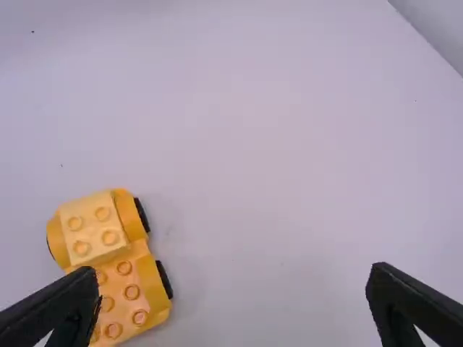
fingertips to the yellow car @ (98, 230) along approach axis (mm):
68
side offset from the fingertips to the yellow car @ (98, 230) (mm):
81 left
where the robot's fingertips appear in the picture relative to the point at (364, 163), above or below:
below
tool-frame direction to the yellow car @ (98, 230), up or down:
down
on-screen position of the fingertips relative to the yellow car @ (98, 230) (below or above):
below
